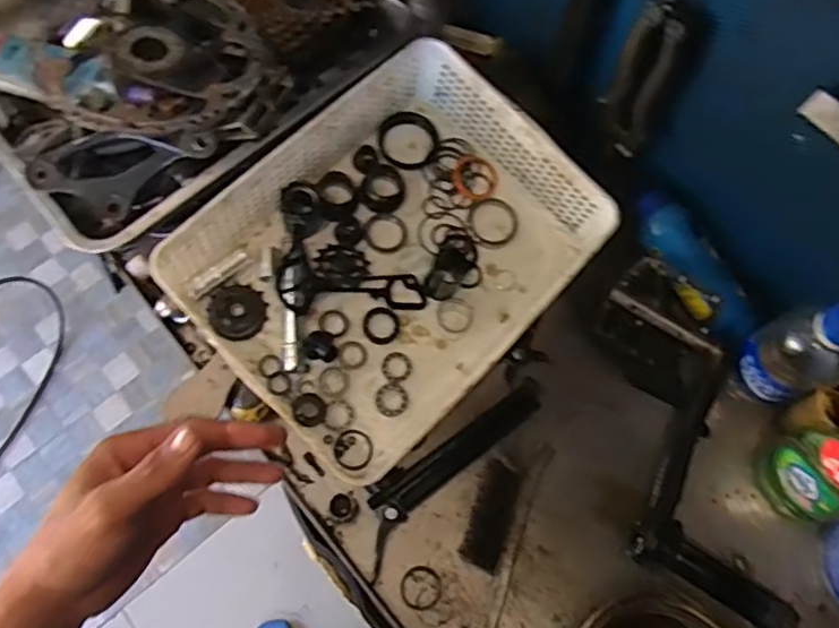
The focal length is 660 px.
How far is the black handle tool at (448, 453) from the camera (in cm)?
59.3
